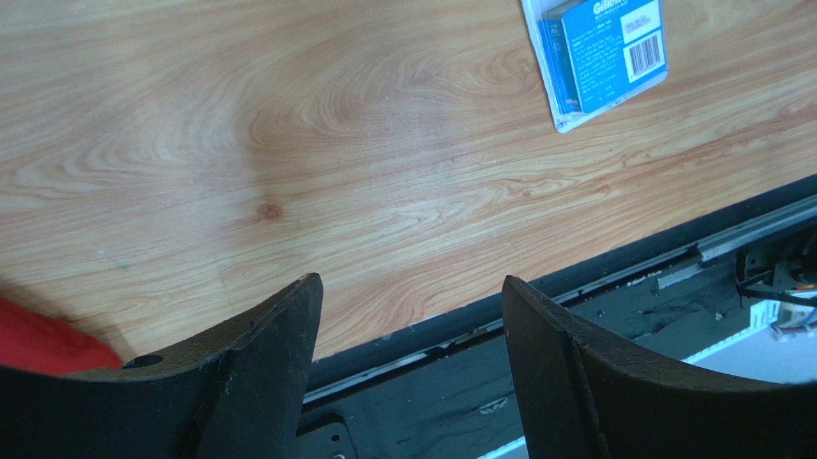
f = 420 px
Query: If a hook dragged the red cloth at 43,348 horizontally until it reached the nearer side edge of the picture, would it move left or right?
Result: left
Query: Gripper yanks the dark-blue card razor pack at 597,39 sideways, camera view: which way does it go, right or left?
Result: left
